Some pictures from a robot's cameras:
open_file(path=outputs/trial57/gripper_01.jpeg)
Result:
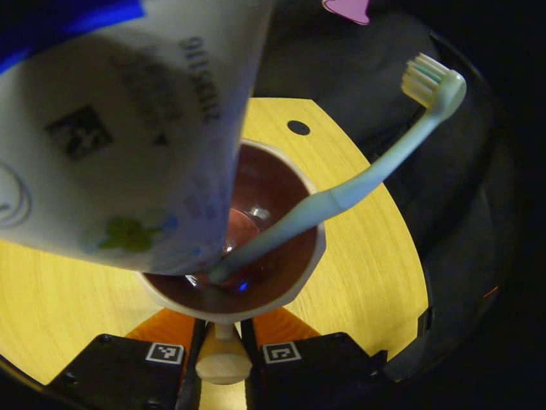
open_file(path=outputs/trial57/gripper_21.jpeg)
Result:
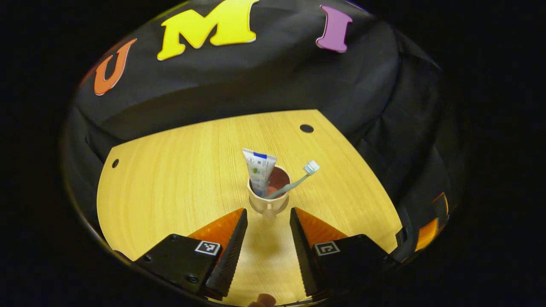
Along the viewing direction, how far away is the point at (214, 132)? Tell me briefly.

Looks like 0.422 m.

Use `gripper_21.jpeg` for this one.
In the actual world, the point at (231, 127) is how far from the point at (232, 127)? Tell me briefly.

Estimated: 0.010 m.

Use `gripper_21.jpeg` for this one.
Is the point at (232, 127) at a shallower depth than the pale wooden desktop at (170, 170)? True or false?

false

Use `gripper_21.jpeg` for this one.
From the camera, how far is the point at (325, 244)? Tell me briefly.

Looks like 0.064 m.

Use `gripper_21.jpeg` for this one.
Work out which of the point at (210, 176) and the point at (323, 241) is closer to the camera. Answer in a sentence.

It's the point at (323, 241).

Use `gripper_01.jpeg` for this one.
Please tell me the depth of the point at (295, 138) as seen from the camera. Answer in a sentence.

I'd estimate 0.362 m.

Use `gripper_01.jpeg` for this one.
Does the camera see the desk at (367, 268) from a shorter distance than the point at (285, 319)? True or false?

false

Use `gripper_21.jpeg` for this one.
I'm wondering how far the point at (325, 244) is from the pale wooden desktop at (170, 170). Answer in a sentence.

I'd say 0.432 m.

